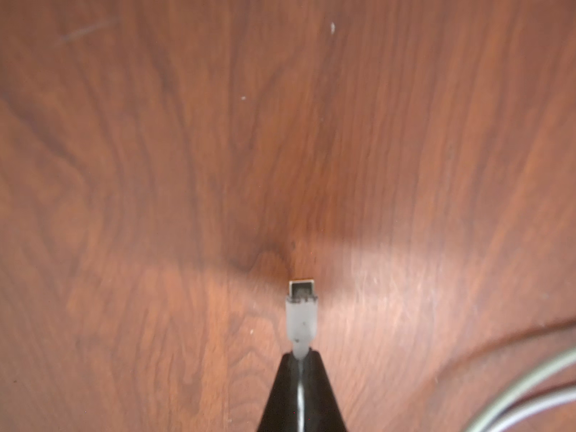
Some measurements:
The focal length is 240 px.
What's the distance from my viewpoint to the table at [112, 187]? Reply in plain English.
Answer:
From the lens, the table at [112, 187] is about 10.2 centimeters away.
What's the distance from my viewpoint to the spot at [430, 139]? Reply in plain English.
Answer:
From the lens, the spot at [430, 139] is about 8.0 centimeters away.
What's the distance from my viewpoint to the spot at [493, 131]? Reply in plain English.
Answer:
From the lens, the spot at [493, 131] is about 7.7 centimeters away.
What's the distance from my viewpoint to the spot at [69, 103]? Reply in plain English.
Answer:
From the lens, the spot at [69, 103] is about 9.3 centimeters away.
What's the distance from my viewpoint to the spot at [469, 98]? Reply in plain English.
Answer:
From the lens, the spot at [469, 98] is about 7.5 centimeters away.
